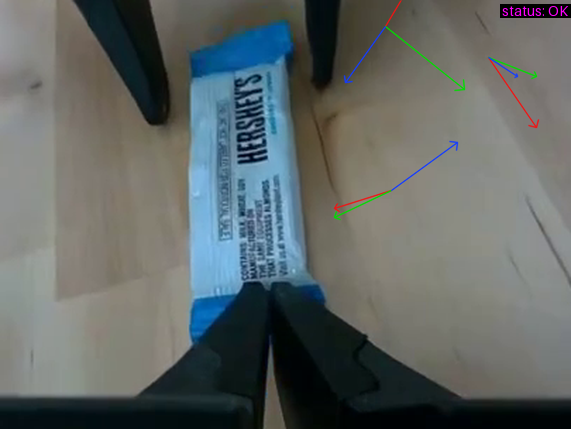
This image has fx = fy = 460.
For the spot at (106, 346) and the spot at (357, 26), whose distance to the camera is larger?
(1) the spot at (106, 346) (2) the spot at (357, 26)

2

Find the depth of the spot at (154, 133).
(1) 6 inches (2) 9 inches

1

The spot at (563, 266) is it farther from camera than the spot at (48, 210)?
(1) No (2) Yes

1

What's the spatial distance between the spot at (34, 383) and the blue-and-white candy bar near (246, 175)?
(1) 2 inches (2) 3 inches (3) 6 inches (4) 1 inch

2

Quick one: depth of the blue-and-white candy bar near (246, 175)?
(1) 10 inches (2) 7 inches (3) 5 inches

3

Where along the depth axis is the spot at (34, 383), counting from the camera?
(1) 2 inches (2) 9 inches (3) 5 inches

3

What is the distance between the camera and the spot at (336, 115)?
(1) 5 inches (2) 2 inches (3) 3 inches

1

